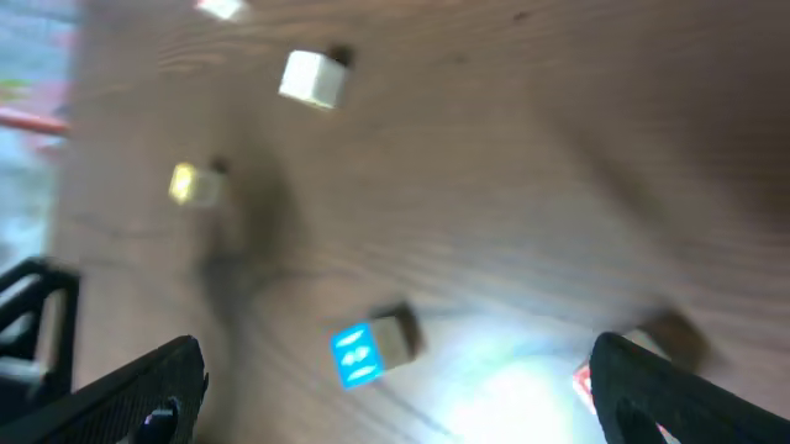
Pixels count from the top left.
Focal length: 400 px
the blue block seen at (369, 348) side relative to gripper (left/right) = left
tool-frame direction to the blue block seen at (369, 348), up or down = down
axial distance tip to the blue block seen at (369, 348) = 10.3 cm
